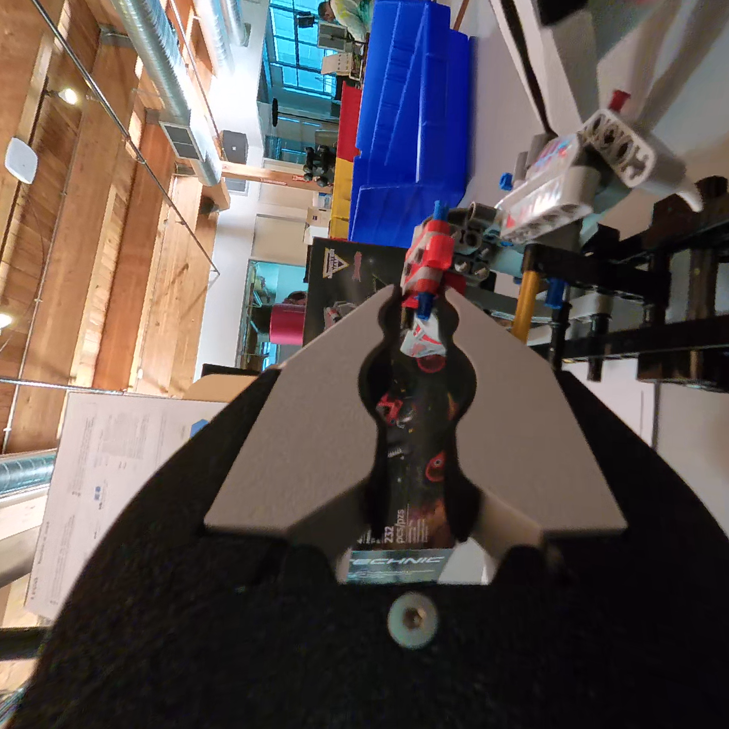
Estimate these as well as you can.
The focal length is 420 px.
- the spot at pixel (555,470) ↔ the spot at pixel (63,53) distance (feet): 18.5
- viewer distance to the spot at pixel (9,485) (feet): 9.8
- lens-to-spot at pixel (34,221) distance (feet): 13.5
